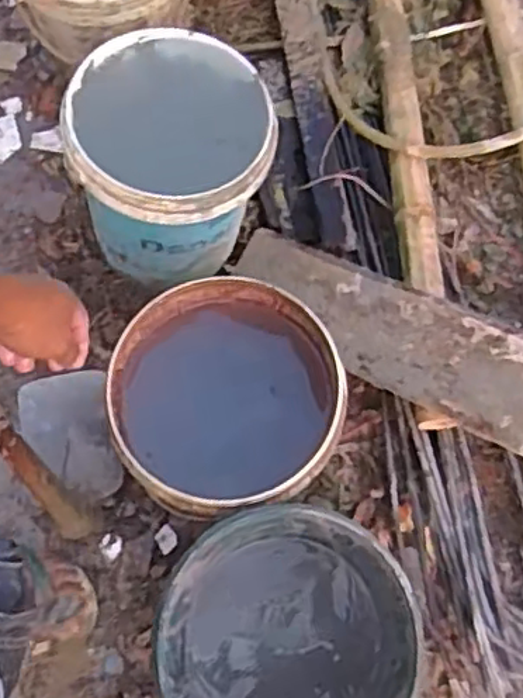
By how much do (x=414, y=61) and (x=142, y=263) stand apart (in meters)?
0.675

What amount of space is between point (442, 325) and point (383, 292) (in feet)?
0.373

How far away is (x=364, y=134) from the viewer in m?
1.480

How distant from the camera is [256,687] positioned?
3.558 ft

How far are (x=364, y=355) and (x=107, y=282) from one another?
48.0 centimetres

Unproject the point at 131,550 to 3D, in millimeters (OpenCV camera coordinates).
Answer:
(-207, 321, 1291)

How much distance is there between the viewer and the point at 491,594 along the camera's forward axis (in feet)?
4.118

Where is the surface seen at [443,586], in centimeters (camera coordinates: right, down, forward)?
(28.8, 37.3, 126.4)

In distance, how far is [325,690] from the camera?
1081 millimetres

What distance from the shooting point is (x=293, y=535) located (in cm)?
112.7

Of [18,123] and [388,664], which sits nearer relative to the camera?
[388,664]

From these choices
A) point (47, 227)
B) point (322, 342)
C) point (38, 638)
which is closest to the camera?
point (322, 342)

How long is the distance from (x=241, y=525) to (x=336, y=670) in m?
0.282

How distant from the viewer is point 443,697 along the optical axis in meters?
1.224

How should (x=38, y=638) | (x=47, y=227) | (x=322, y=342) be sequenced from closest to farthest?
1. (x=322, y=342)
2. (x=38, y=638)
3. (x=47, y=227)

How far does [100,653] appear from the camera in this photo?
4.075ft

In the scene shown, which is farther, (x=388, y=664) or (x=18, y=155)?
(x=18, y=155)

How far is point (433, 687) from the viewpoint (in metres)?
1.229

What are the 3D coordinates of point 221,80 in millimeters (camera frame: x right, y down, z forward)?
(-62, -417, 1222)

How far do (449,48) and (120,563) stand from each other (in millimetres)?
1153

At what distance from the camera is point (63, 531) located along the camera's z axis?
4.234ft

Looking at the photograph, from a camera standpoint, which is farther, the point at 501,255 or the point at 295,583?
the point at 501,255

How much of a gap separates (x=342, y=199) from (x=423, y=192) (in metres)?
0.141
